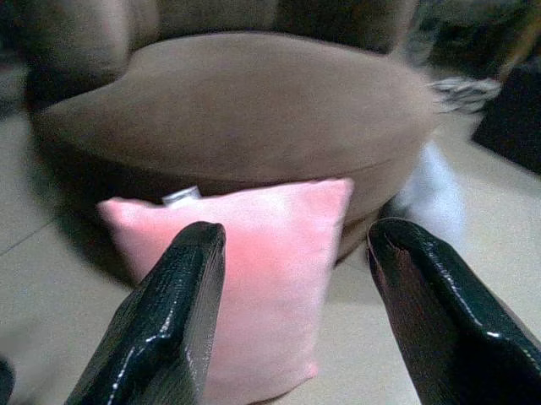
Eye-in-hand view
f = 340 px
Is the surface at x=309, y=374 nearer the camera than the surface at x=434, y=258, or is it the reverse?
the surface at x=434, y=258

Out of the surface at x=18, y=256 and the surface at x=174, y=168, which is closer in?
the surface at x=174, y=168

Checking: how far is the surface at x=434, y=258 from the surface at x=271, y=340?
approx. 39 cm

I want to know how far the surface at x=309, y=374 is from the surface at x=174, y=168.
approx. 41 cm

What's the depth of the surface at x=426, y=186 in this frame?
approx. 73 cm

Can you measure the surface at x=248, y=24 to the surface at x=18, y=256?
approx. 74 cm

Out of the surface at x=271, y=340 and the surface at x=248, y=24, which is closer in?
the surface at x=271, y=340

